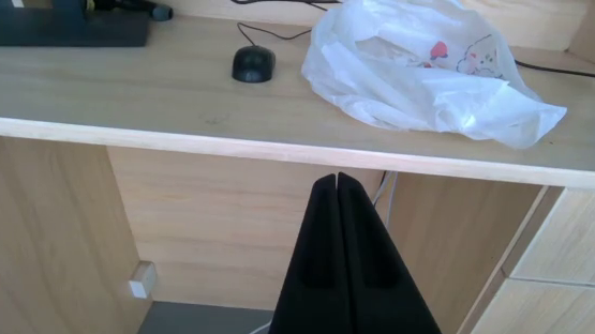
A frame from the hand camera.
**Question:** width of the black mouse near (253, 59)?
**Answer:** 4.9 centimetres.

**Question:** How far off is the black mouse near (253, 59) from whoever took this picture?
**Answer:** 42.8 centimetres.

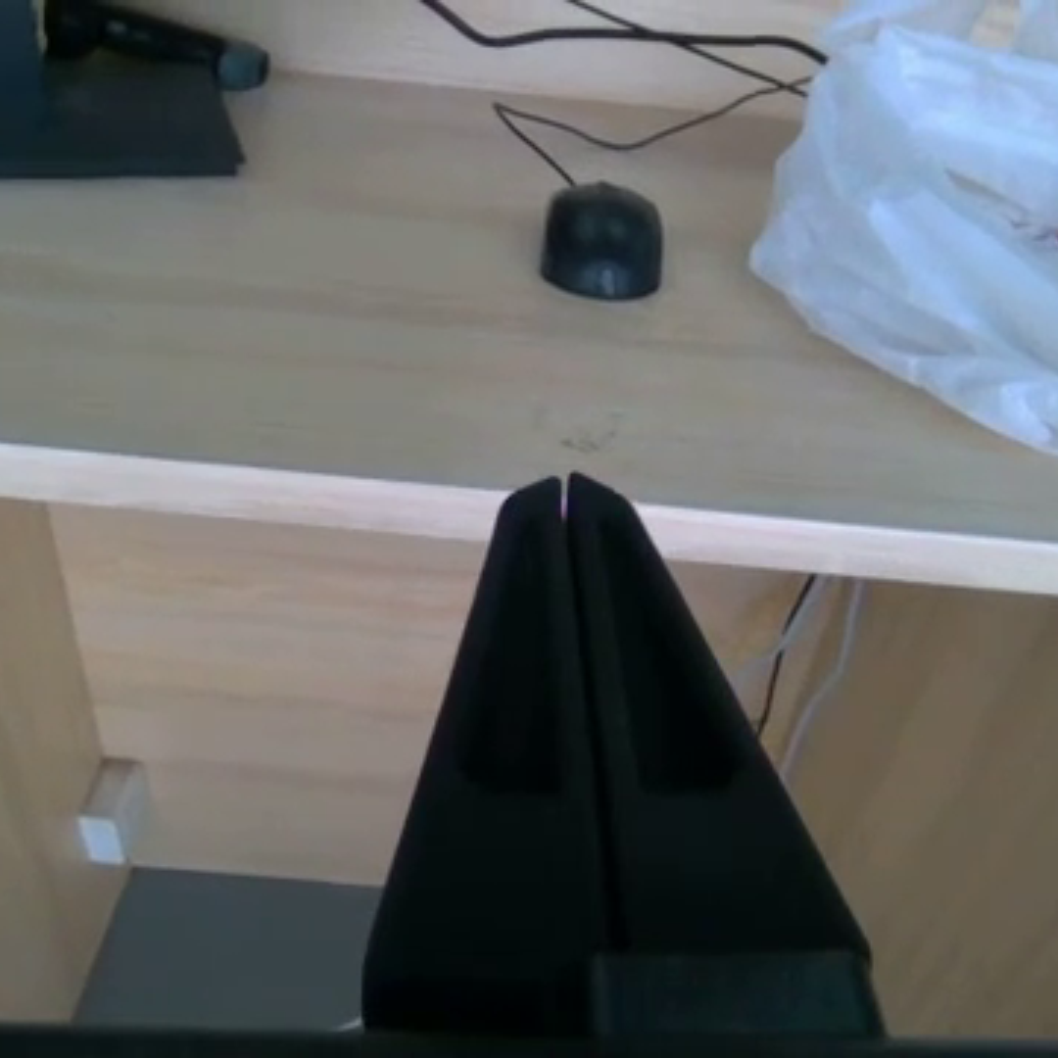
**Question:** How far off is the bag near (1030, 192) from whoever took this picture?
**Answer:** 48.5 centimetres.

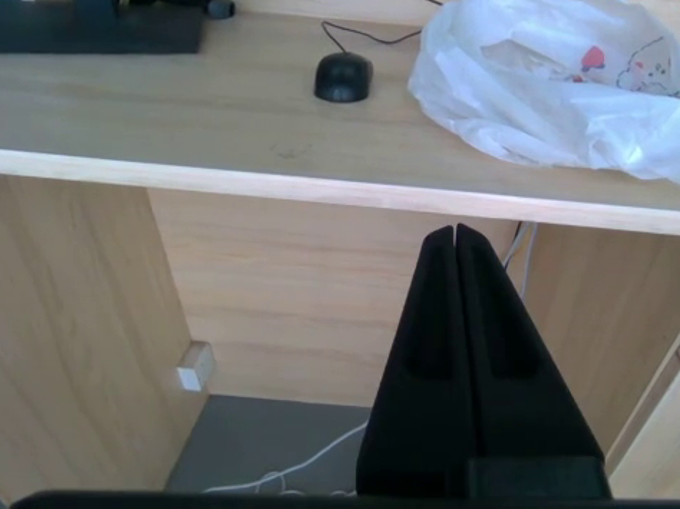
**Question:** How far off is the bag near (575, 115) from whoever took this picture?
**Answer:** 27.5 centimetres.

